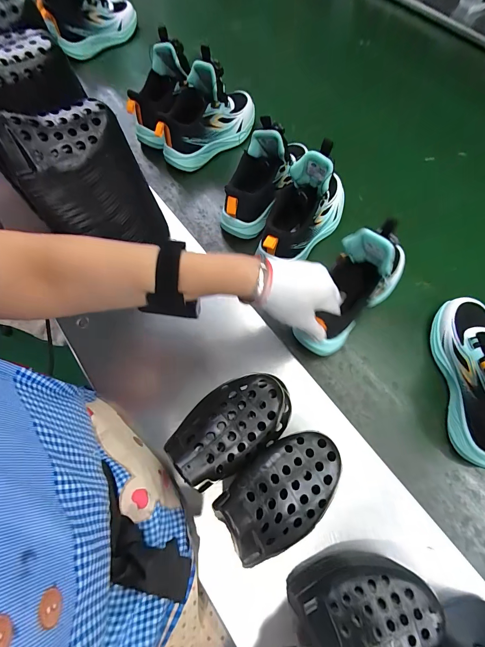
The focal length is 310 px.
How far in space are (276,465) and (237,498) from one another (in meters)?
0.05

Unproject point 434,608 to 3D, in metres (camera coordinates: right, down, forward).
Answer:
(0.166, 0.246, 0.267)

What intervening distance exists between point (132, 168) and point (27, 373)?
292 millimetres

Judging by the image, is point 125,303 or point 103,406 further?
point 103,406

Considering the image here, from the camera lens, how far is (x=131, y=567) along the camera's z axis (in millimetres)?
247

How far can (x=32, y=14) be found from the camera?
1.422 ft

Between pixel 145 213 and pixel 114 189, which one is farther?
pixel 145 213

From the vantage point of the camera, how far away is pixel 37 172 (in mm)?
316

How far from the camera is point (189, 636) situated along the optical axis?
31.1 centimetres

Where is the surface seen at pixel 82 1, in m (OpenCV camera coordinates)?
(-0.334, -0.673, 0.646)

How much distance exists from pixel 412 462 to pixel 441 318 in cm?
19.0

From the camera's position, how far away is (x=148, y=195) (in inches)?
17.15

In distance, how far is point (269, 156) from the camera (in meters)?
0.47

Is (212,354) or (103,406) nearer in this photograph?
(103,406)

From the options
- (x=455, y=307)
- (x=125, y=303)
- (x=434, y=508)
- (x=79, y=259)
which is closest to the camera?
(x=79, y=259)

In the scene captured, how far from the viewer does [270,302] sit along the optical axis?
1.017 ft

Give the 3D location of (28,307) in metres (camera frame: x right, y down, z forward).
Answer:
(-0.189, -0.014, 0.274)

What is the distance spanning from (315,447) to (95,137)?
0.40 meters

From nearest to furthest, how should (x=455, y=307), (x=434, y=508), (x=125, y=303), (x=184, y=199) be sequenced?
(x=125, y=303) → (x=434, y=508) → (x=455, y=307) → (x=184, y=199)

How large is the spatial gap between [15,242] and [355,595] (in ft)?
1.38

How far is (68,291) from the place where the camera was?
27.8 centimetres

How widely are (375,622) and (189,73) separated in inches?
28.62

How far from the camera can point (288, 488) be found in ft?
0.92
